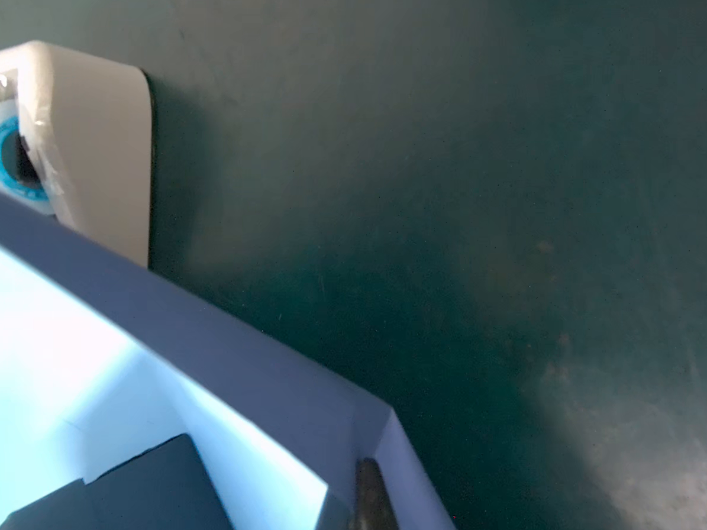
How far is the white tape dispenser seen at (x=94, y=148) away from the spot at pixel (x=203, y=157)?
=> 4.8 centimetres
Nearer to camera: the spot at pixel (x=683, y=357), or the spot at pixel (x=203, y=157)?
=> the spot at pixel (x=683, y=357)
Camera-to-white tape dispenser seen at (x=94, y=148) range?
=> 18.0 centimetres
Which one is more in the foreground, the spot at pixel (x=155, y=18) or the spot at pixel (x=704, y=407)?
=> the spot at pixel (x=704, y=407)
How far into the scene is the spot at pixel (x=505, y=290), counting from the camera?
=> 13.7 centimetres
What's the length of the vector from the spot at pixel (x=704, y=407) to the spot at pixel (x=215, y=186)?
=> 19.7 centimetres
